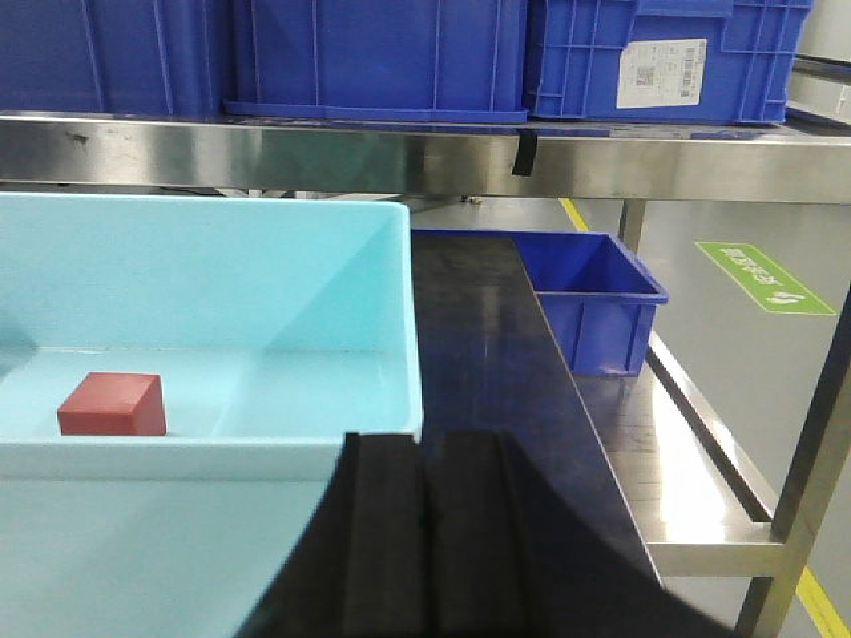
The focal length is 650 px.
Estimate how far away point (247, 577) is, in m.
0.209
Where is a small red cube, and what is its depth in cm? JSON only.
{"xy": [113, 404], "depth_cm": 27.6}
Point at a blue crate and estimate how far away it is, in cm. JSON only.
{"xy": [604, 59], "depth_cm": 77.8}
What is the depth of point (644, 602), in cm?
7.1
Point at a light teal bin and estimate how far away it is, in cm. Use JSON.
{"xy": [267, 309], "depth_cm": 40.6}
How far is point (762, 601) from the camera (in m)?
0.867
